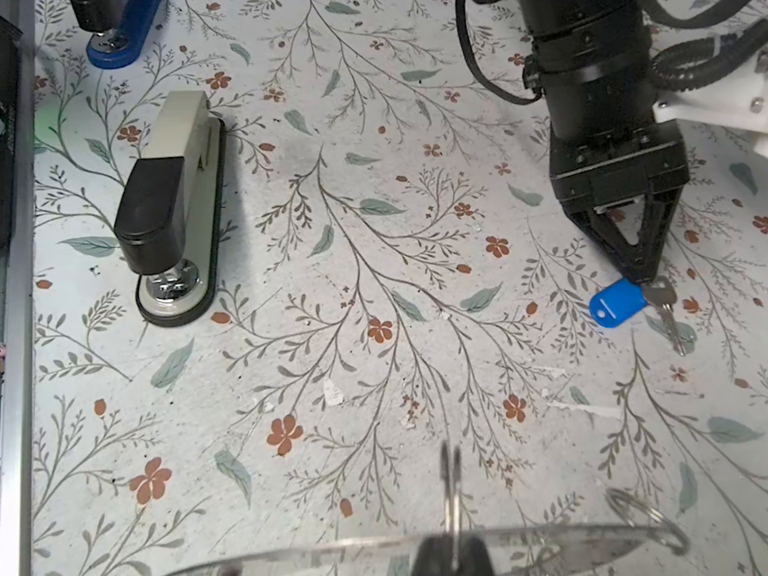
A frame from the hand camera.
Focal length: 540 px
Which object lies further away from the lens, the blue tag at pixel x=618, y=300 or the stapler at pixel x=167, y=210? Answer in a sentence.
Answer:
Given the blue tag at pixel x=618, y=300 and the stapler at pixel x=167, y=210, the farther one from the lens is the blue tag.
